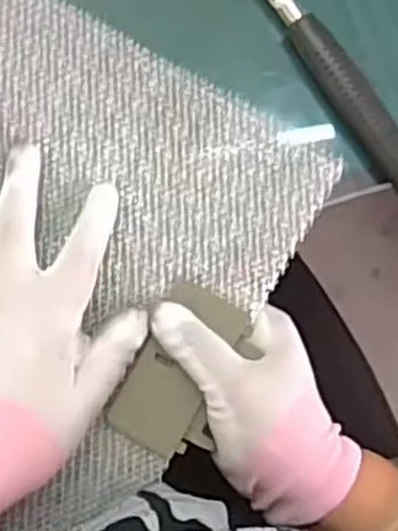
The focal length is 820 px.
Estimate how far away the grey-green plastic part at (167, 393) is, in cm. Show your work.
Edge pixels: (227, 300), (146, 451)
Physical span: about 9.0 cm
Apparent span = sqrt((227 - 146)^2 + (451 - 300)^2) = 171 px
Distance from the camera = focal length * physical span / apparent span = 820 * 9.0 / 171 = 43.2 cm
